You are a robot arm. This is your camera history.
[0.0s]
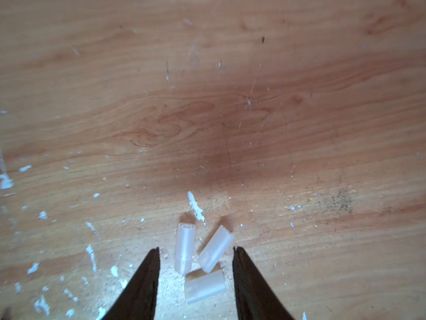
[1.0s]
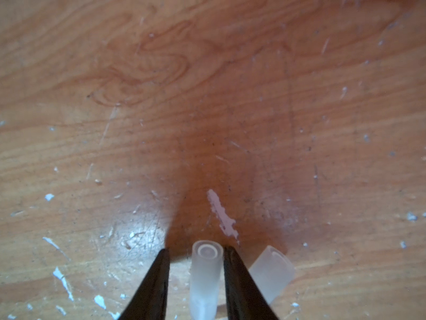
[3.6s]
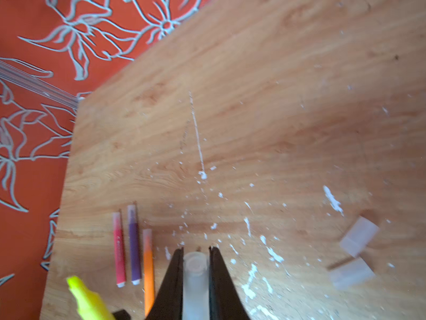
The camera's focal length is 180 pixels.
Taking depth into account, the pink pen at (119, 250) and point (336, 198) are 383 millimeters apart.
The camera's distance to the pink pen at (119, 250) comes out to 356 millimeters.
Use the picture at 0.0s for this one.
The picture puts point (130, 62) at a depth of 162 millimeters.
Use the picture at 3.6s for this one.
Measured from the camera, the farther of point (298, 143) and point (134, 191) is point (134, 191).
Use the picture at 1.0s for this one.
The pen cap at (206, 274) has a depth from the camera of 87 millimeters.
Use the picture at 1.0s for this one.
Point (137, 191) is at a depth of 89 millimeters.
